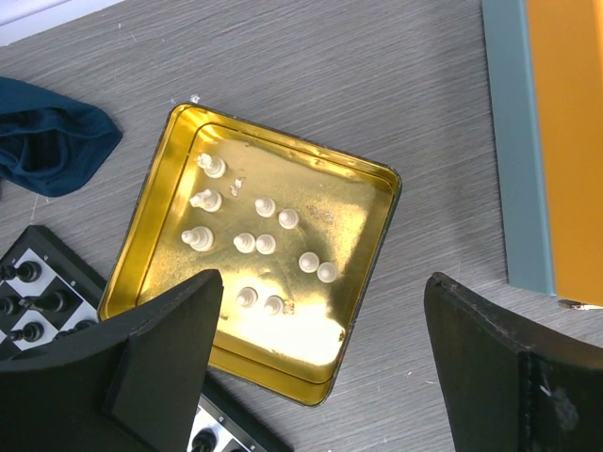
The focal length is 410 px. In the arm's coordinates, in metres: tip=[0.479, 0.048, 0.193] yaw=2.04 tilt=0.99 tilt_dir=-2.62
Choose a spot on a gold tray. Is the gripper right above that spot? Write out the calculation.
Gold tray: at (281, 350)
Where the gripper would land: (341, 279)
Error right in the image ≈ -0.048 m
Error up in the image ≈ -0.055 m
Image right, in the arm's axes = (cos(yaw), sin(yaw)) = (cos(2.04), sin(2.04)) = (-0.452, 0.892)
Image up, in the arm's axes = (-sin(yaw), cos(yaw)) = (-0.892, -0.452)
Move = error right × image right + error up × image up = -0.048 × (-0.452, 0.892) + (-0.055) × (-0.892, -0.452) = (0.071, -0.018) m
Goal = tip + move = (0.479, 0.048) + (0.071, -0.018) = (0.550, 0.030) m
Length of the move = √(0.071² + (-0.018)²) = 0.073 m
Lined up (within 0.02 m)? 0.073 ≥ 0.02, so no
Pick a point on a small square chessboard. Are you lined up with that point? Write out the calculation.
Small square chessboard: at (34, 301)
Where the gripper would land: (341, 279)
Error right in the image ≈ -0.224 m
Error up in the image ≈ -0.014 m
Image right, in the arm's axes = (cos(yaw), sin(yaw)) = (cos(2.04), sin(2.04)) = (-0.452, 0.892)
Image up, in the arm's axes = (-sin(yaw), cos(yaw)) = (-0.892, -0.452)
Move = error right × image right + error up × image up = -0.224 × (-0.452, 0.892) + (-0.014) × (-0.892, -0.452) = (0.114, -0.193) m
Goal = tip + move = (0.479, 0.048) + (0.114, -0.193) = (0.593, -0.145) m
Length of the move = √(0.114² + (-0.193)²) = 0.224 m
Lined up (within 0.02 m)? 0.224 ≥ 0.02, so no
